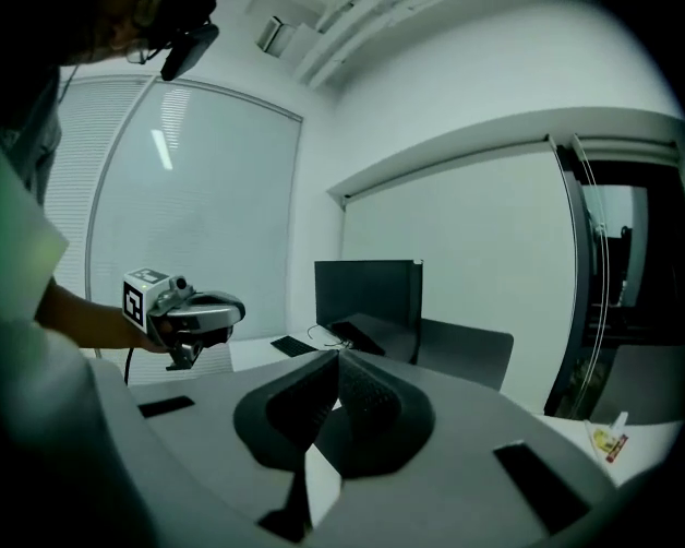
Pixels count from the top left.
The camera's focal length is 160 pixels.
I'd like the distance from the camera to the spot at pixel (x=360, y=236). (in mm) 1097 mm.
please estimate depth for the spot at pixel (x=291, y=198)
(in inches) 39.6 in.
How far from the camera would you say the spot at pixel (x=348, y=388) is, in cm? 9.5 cm.
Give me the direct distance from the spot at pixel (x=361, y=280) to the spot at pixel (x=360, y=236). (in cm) 54.3 cm.
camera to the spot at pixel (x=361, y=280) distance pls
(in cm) 63.4 cm.
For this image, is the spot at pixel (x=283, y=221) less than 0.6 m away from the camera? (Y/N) N.
